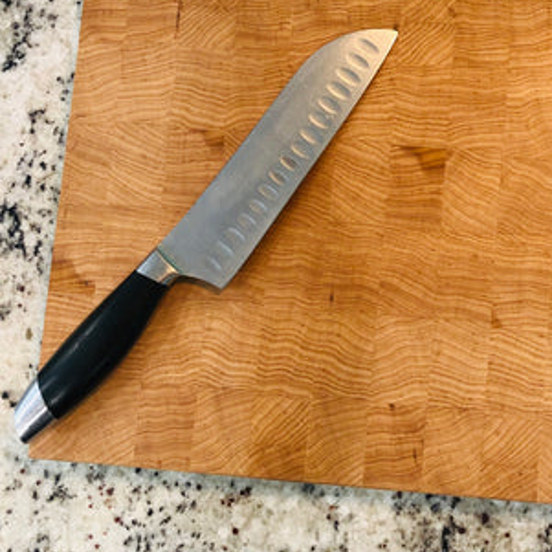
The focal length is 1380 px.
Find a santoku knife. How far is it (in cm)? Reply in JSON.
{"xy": [213, 220], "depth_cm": 75.1}
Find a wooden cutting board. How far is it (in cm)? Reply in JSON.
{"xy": [406, 244], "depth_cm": 76.0}
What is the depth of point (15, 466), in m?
0.80
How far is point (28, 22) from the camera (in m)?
0.83
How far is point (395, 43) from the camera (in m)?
0.77
